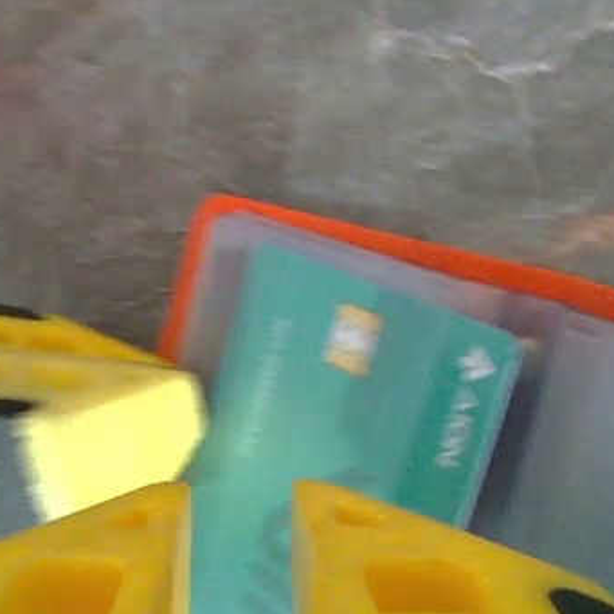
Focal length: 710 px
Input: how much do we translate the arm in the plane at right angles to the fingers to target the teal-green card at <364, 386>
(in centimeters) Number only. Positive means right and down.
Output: (2.0, -0.1)
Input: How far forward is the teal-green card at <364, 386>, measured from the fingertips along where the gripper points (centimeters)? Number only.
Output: 2.6
